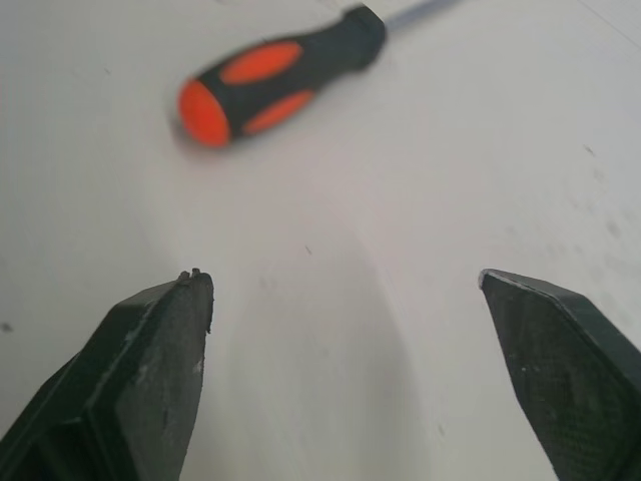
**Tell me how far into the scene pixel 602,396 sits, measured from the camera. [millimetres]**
60 millimetres.

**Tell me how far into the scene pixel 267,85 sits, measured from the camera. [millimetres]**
132 millimetres.

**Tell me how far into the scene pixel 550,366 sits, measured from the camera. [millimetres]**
72 millimetres.

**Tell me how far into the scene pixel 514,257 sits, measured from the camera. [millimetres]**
153 millimetres.

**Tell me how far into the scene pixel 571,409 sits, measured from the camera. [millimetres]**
67 millimetres.

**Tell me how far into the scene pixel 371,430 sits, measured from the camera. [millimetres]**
116 millimetres.

